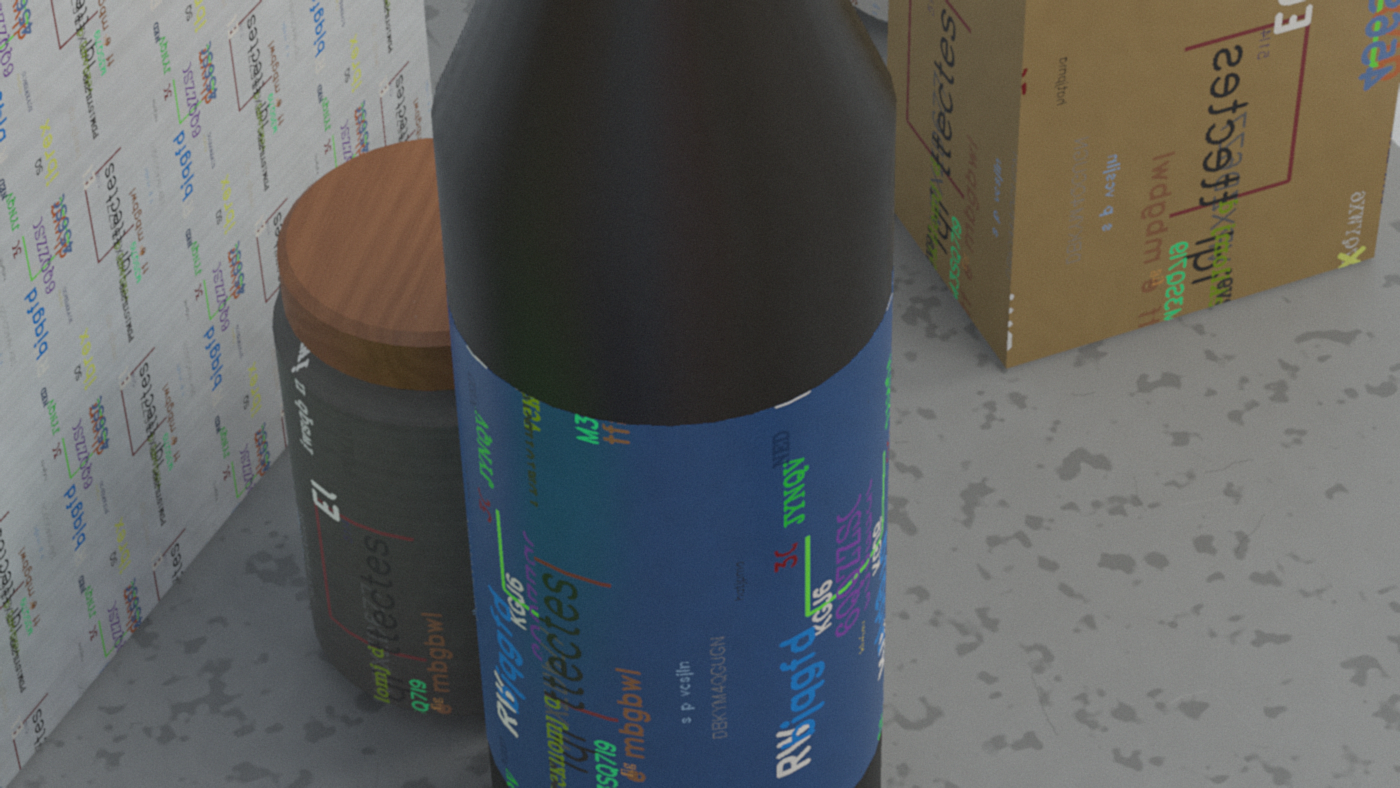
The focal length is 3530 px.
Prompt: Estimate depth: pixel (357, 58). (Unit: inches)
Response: 30.0 inches.

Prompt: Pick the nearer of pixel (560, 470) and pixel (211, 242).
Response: Pixel (560, 470).

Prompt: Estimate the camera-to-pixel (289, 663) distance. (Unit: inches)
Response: 29.1 inches.

